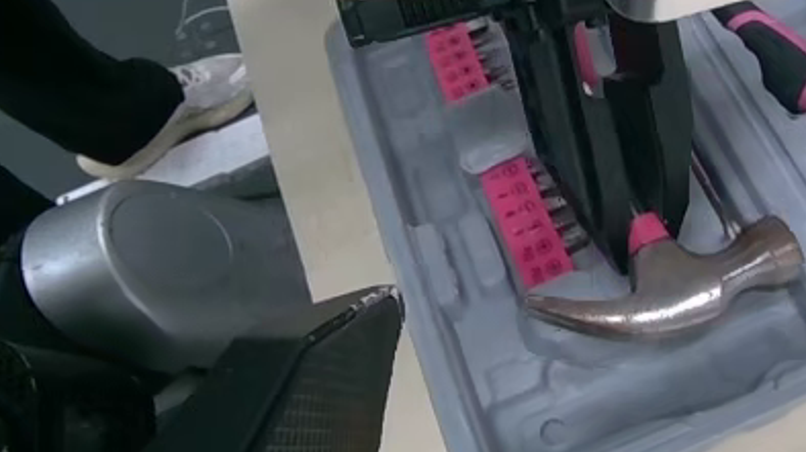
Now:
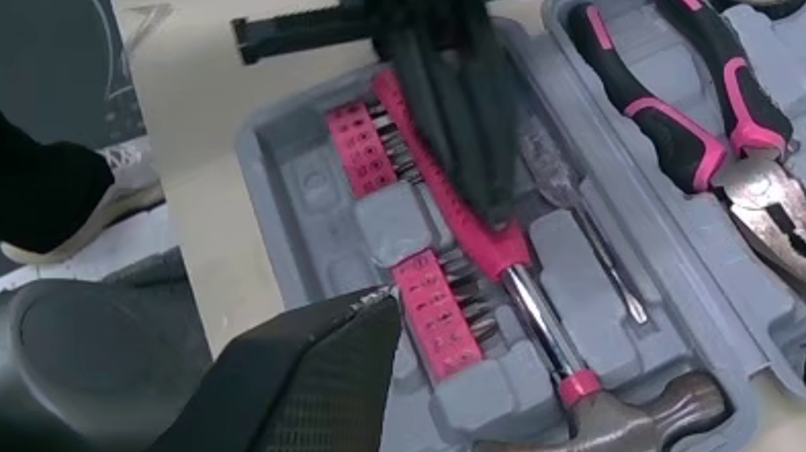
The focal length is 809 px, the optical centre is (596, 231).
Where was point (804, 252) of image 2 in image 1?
out of view
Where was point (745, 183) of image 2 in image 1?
out of view
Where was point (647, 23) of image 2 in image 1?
out of view
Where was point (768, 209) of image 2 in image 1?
out of view
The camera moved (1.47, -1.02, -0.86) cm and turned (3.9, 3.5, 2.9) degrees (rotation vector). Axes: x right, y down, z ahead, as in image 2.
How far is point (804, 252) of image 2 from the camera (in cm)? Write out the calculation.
In image 1: out of view, so can't triangulate
Estimated depth ≈ 25.8 cm
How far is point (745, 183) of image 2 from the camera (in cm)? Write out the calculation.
In image 1: out of view, so can't triangulate
Estimated depth ≈ 27.3 cm
